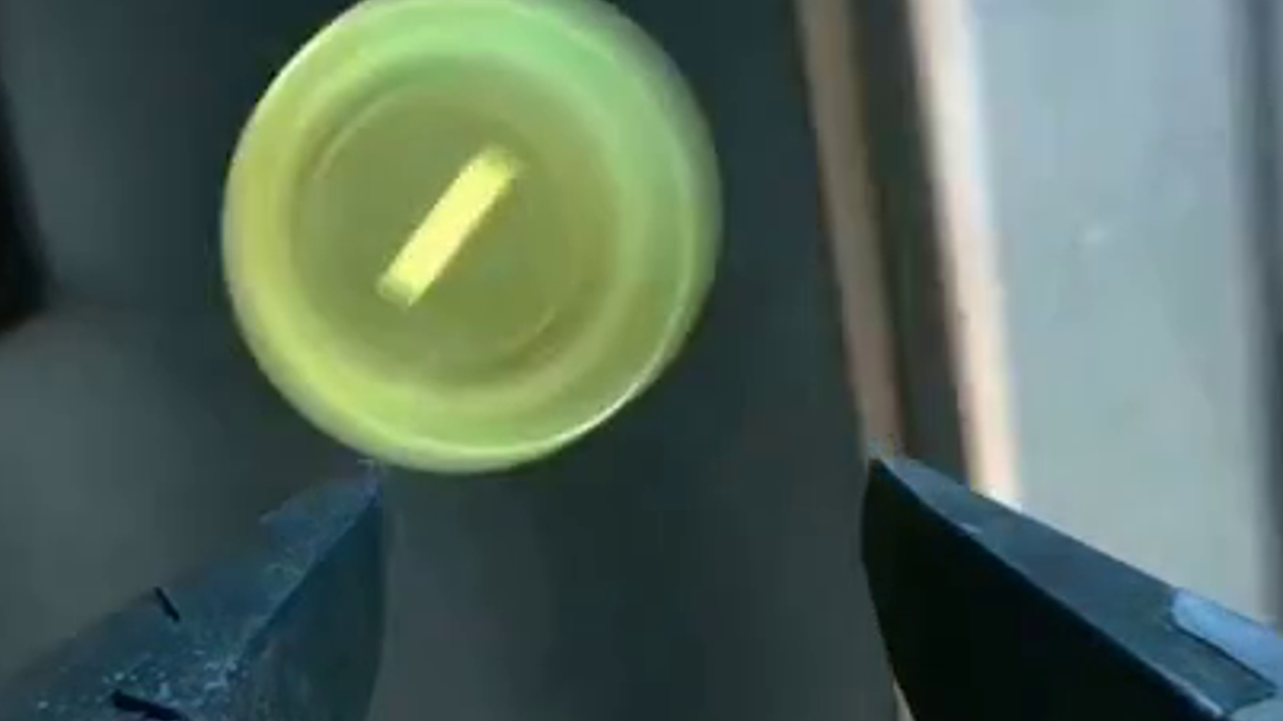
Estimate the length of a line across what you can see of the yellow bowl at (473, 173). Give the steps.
Physical span ≈ 12.2 cm
Edges: (303, 52), (639, 388)
Apparent span = √((639 − 303)² + (388 − 52)²) = 475 px
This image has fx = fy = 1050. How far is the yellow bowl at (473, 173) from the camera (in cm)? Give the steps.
Depth = focal length × physical span / apparent span = 1050 × 12.2 / 475 = 27.0 cm
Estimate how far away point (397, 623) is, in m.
0.30
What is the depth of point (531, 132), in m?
0.29
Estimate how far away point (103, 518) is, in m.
0.28
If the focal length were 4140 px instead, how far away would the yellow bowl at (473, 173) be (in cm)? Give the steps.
Depth = focal length × physical span / apparent span = 4140 × 12.2 / 475 = 106.3 cm
